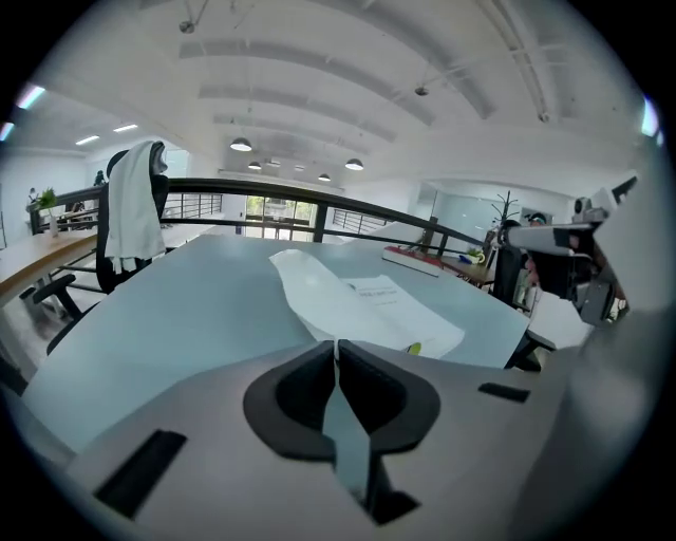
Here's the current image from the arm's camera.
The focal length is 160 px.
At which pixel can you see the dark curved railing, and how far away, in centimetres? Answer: (x=316, y=197), 88.2 cm
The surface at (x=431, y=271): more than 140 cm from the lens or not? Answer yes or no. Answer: No.
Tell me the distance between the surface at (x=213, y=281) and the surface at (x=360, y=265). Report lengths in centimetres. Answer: The distance of the surface at (x=213, y=281) from the surface at (x=360, y=265) is about 46.4 cm.
